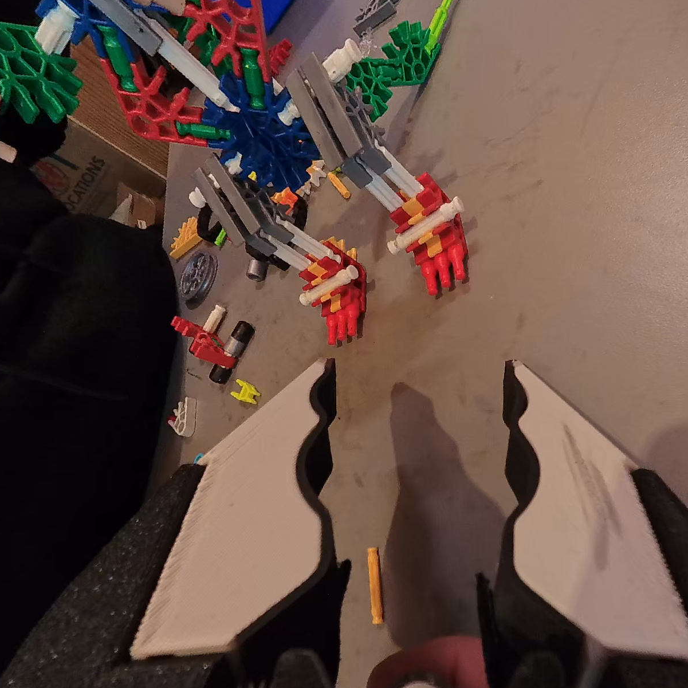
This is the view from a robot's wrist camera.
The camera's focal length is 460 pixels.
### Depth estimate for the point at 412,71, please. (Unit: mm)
235 millimetres

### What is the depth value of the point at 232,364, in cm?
28.1 centimetres

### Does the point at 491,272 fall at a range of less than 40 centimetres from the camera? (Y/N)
Y

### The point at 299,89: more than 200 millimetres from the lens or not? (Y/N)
N

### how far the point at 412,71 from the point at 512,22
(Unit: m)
0.047 metres

